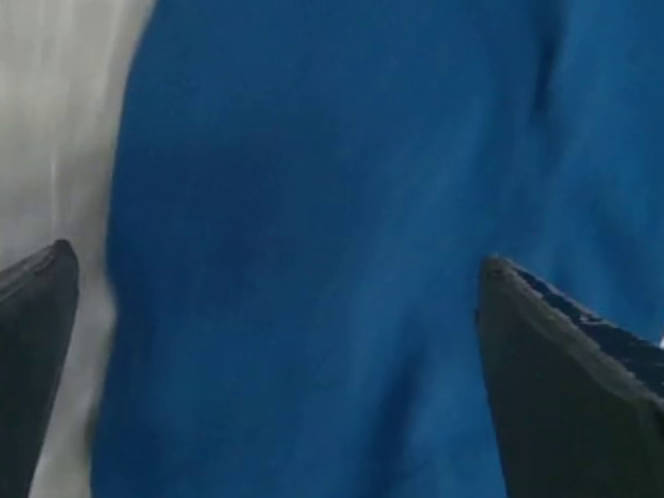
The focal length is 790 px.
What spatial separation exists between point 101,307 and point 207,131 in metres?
0.066

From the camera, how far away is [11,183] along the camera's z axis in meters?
0.225

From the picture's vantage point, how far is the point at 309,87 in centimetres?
27.4

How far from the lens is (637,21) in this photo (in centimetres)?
37.6

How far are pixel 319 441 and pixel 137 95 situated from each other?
146mm

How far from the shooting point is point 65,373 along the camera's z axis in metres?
0.244

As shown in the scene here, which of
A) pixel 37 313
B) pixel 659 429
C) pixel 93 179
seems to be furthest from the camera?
pixel 93 179

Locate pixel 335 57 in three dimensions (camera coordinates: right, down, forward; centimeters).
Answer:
(0.1, -6.9, 27.8)

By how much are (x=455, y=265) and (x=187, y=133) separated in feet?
0.432

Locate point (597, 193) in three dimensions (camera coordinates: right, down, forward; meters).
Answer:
(0.126, -0.027, 0.377)

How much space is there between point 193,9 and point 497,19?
0.138 m

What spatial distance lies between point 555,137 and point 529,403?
0.256 m

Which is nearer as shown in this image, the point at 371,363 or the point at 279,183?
the point at 279,183

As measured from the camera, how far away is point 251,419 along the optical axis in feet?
0.930

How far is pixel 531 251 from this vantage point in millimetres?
354

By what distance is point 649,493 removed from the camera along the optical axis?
0.078 meters

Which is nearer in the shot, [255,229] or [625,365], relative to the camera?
[625,365]

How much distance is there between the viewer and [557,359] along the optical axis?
0.342ft

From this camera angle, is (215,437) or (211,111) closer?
(211,111)

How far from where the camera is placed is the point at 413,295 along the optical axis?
31.7cm

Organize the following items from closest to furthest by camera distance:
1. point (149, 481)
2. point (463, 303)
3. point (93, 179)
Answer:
1. point (93, 179)
2. point (149, 481)
3. point (463, 303)

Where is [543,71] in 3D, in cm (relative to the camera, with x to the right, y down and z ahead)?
(9.3, -7.9, 34.3)

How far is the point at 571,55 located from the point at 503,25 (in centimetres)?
4.6
